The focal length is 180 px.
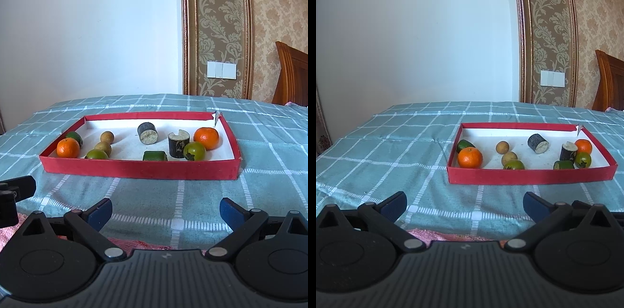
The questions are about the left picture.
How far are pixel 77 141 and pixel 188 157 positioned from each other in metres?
0.196

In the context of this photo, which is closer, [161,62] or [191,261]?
[191,261]

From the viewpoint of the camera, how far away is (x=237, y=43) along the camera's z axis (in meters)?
0.740

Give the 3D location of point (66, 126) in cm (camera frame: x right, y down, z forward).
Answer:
(-24.5, -7.6, 44.7)

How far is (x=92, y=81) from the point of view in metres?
0.879

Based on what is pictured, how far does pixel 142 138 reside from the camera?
1.026 ft

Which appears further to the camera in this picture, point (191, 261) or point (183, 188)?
point (183, 188)

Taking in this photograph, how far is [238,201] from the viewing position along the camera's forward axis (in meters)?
0.195

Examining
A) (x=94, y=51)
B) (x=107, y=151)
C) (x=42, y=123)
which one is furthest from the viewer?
(x=94, y=51)

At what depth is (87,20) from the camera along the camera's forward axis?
699 mm

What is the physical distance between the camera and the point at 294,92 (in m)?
0.793

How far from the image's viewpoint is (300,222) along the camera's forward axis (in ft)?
0.199

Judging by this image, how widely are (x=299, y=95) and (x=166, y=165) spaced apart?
1.160m

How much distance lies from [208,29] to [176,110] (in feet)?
1.889

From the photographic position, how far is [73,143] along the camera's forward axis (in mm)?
286

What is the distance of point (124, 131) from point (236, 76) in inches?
31.03

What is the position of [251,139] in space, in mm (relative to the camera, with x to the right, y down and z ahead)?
(204, -33, 334)

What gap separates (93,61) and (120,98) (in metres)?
0.374

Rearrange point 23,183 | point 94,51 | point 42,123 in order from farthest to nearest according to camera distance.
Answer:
point 94,51 > point 42,123 > point 23,183

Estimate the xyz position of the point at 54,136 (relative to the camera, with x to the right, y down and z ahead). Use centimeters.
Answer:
(-25.5, -4.7, 40.2)

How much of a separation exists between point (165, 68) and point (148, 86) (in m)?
0.136

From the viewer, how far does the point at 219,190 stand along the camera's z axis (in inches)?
8.43

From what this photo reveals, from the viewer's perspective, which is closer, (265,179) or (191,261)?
(191,261)
